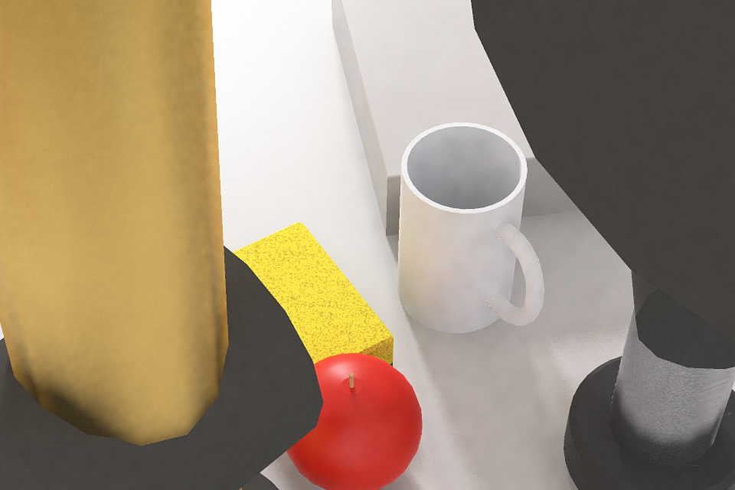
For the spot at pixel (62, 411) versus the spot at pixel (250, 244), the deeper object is the spot at pixel (250, 244).
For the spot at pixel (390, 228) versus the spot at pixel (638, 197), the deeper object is the spot at pixel (390, 228).
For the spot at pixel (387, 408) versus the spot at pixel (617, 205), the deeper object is the spot at pixel (387, 408).
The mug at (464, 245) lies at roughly 79.1 centimetres from the camera.
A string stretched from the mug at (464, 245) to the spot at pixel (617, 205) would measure 55.5 centimetres.
